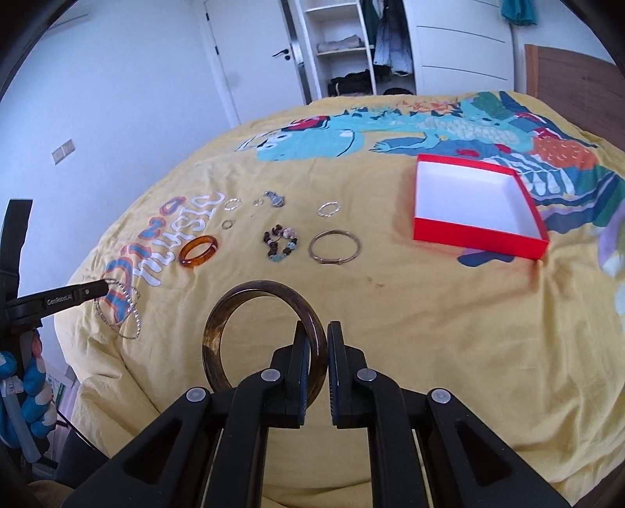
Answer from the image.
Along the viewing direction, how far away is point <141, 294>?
Approximately 32.0 centimetres

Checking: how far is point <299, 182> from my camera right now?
Approximately 46.6 centimetres

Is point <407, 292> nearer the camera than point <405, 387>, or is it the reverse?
Point <405, 387>

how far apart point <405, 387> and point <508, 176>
Approximately 42.1 centimetres

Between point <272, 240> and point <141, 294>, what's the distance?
Approximately 24.4 centimetres

